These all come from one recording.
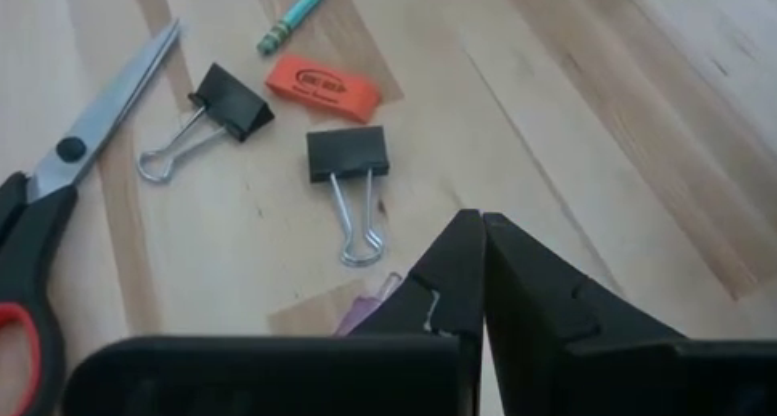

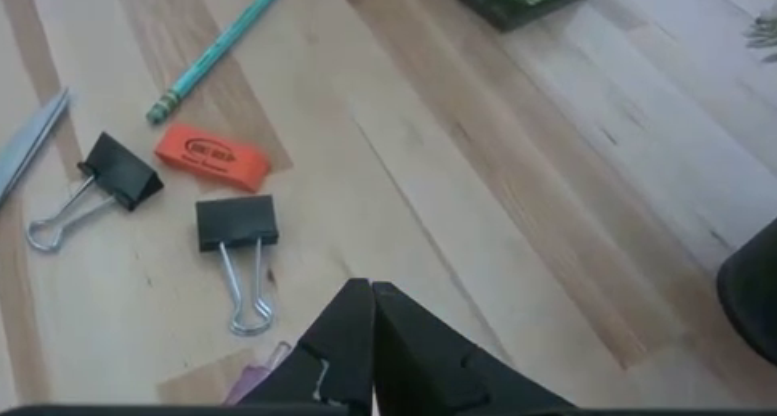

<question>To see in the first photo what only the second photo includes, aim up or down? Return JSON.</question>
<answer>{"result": "up"}</answer>
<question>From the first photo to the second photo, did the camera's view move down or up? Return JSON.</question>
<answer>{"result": "up"}</answer>
